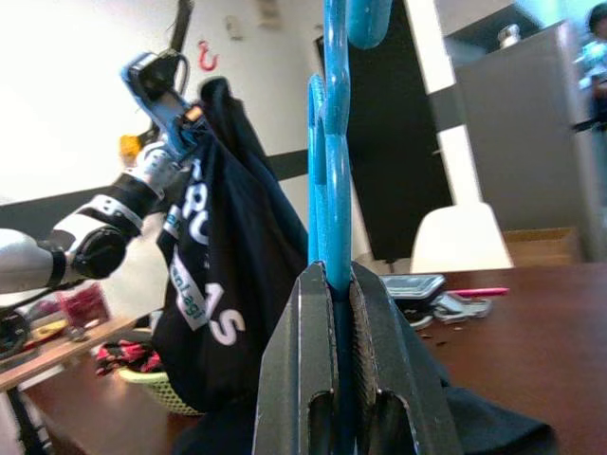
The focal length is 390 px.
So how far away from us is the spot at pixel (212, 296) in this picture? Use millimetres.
I'd estimate 381 mm.

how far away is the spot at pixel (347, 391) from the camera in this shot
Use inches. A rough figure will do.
3 in from the camera.

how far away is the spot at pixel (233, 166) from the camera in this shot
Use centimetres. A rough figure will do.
The spot at pixel (233, 166) sits about 37 cm away.

